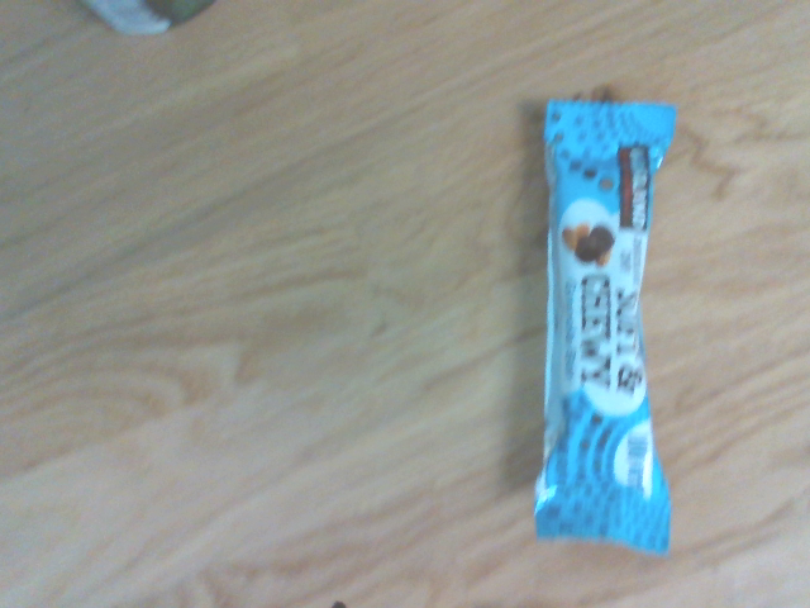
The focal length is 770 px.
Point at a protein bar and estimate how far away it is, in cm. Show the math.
Location: (608, 324)
Opposite edges: (601, 541), (613, 104)
Apparent size = sqrt((613 - 601)^2 + (541 - 104)^2) = 437 px
True size ≈ 14.4 cm
Depth = focal length * true size / apparent size = 770 * 14.4 / 437 = 25.4 cm
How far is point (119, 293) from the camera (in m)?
0.28
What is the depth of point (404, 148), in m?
0.28
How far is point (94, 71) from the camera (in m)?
0.29
